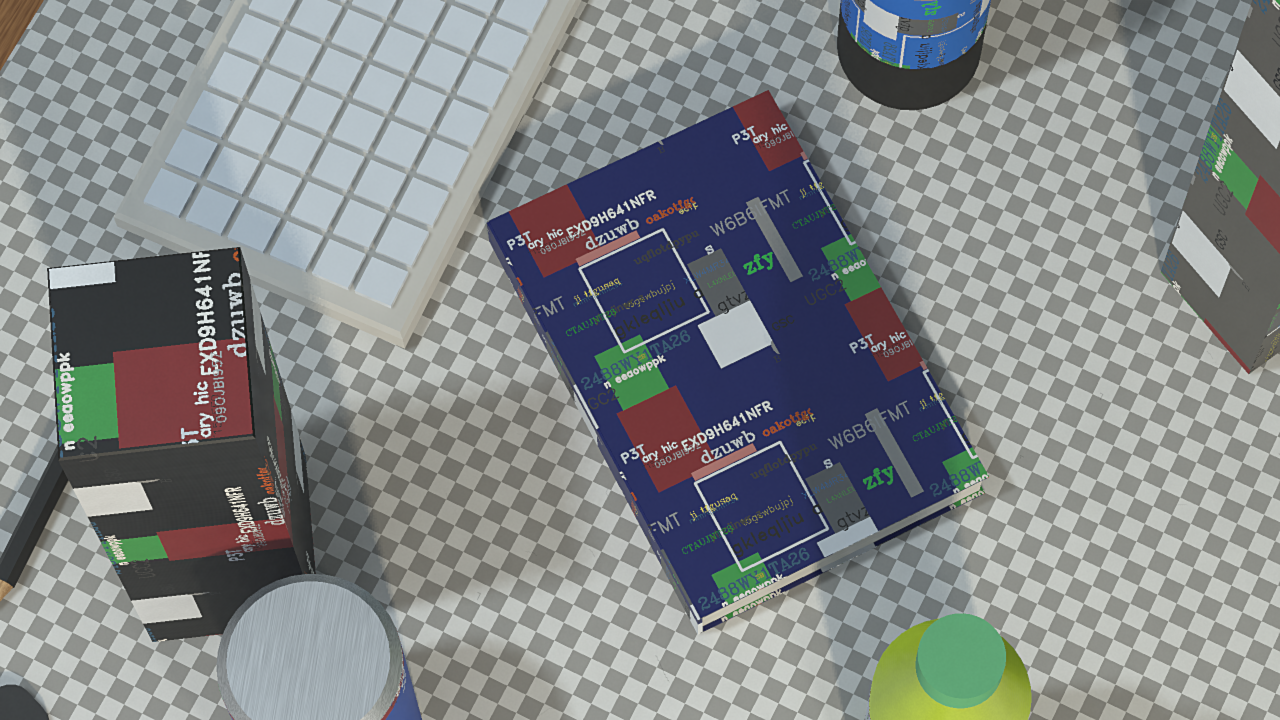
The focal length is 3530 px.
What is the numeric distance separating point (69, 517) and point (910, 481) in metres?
0.33

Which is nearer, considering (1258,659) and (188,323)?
(188,323)

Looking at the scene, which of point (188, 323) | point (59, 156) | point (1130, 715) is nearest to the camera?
point (188, 323)

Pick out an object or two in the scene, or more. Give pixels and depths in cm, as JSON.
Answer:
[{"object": "book", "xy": [735, 360], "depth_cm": 139.1}]

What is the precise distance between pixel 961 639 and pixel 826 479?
18.5cm

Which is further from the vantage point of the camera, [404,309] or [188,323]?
[404,309]

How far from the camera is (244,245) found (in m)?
1.42

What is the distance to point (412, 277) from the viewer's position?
1413 millimetres

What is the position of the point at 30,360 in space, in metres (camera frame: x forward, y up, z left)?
(1.418, 0.000, 0.245)

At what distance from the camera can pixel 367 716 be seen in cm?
123.9

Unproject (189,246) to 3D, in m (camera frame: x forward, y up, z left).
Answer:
(1.420, 0.046, 0.181)

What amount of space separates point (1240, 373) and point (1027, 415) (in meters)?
0.09

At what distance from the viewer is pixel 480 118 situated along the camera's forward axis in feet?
4.70

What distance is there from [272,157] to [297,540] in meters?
0.19

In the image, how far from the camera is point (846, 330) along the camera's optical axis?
1395 mm

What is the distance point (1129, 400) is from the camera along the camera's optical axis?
55.34 inches

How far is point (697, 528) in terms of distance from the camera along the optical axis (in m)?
1.37

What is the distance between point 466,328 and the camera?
1420mm
